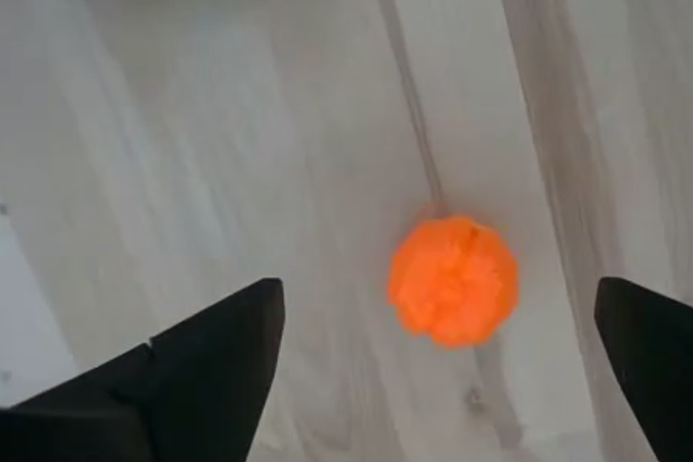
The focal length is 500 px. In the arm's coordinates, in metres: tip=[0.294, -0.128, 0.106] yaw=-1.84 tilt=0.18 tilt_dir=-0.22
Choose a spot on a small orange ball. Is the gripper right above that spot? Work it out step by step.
Small orange ball: at (453, 278)
Going straight down, the gripper lands at: (428, 229)
Gap right in the image ~ 0.009 m
Gap up in the image ~ -0.016 m
Image right, in the arm's axes = (cos(yaw), sin(yaw)) = (cos(-1.84), sin(-1.84)) = (-0.266, -0.964)
Image up, in the arm's axes = (-sin(yaw), cos(yaw)) = (0.964, -0.266)
Move = gap right * image right + gap up * image up = 0.009 * (-0.266, -0.964) + (-0.016) * (0.964, -0.266) = (-0.018, -0.004) m
Goal = tip + move = (0.294, -0.128) + (-0.018, -0.004) = (0.276, -0.132) m
Length of the move = sqrt((-0.018)**2 + (-0.004)**2) = 0.018 m
Lined up (within 0.02 m)? 0.018 < 0.02, so yes
